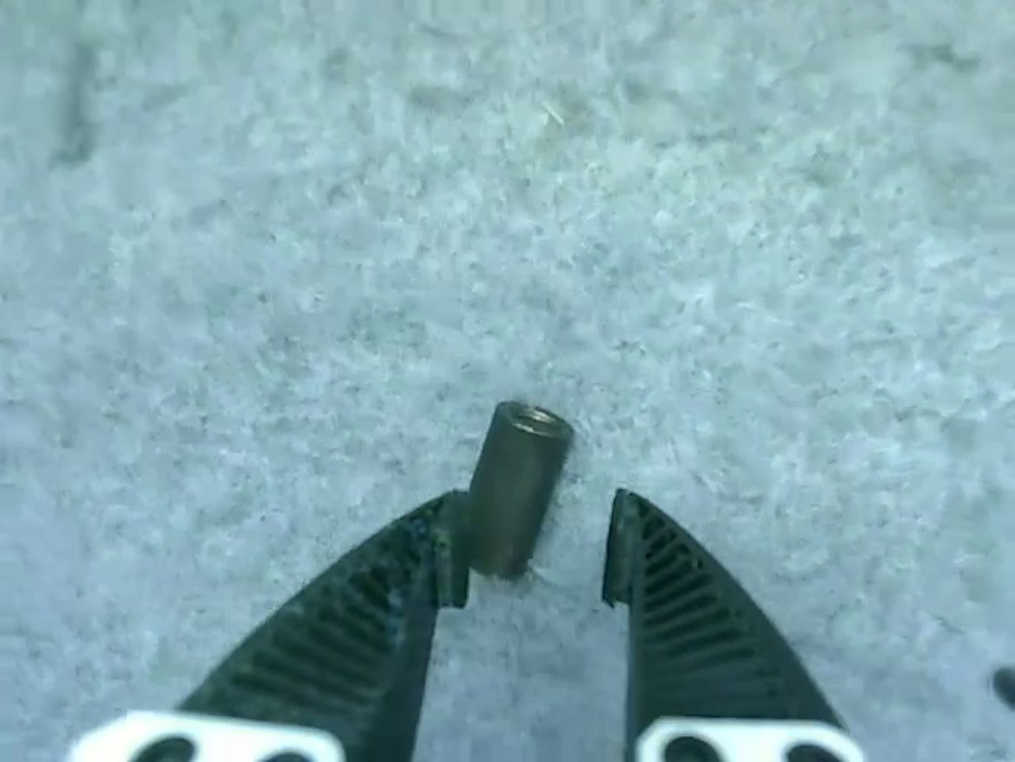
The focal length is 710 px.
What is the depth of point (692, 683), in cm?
8.3
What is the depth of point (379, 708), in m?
0.071
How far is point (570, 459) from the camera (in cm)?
15.9
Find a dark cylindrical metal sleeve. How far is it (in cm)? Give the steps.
Location: (519, 484)
Endpoints: (484, 573), (539, 408)
Apparent size = sqrt((539 - 484)^2 + (573 - 408)^2) = 174 px
Physical size: about 3.7 cm
Depth = focal length * physical size / apparent size = 710 * 3.7 / 174 = 15.1 cm
